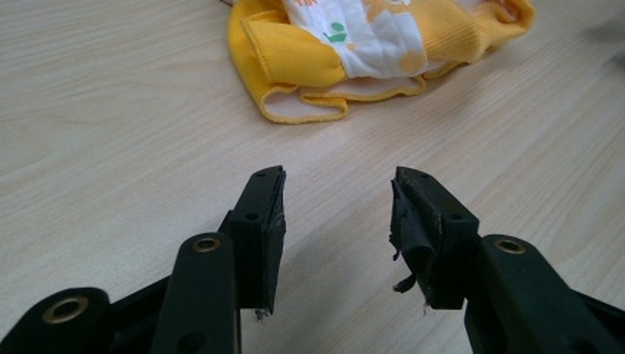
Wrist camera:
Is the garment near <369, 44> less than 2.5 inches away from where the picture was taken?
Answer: no
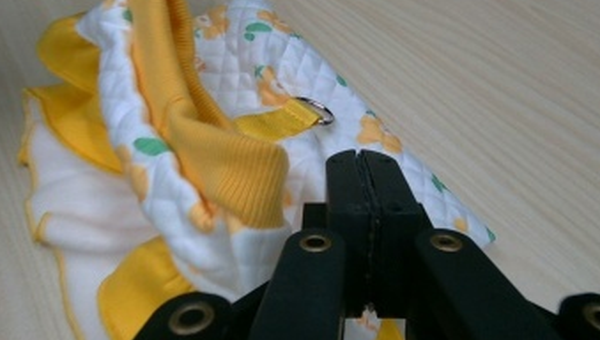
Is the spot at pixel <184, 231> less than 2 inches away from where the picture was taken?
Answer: no
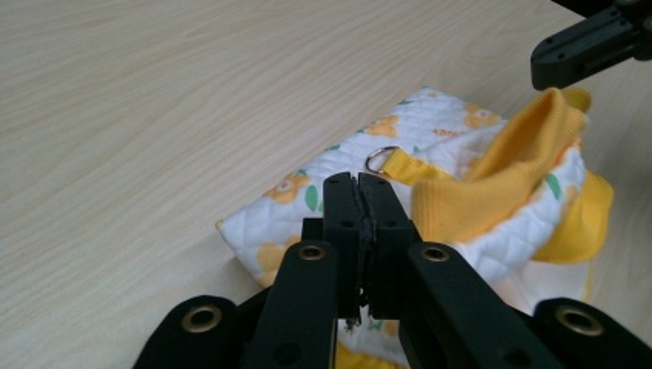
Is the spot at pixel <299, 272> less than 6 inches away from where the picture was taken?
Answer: yes
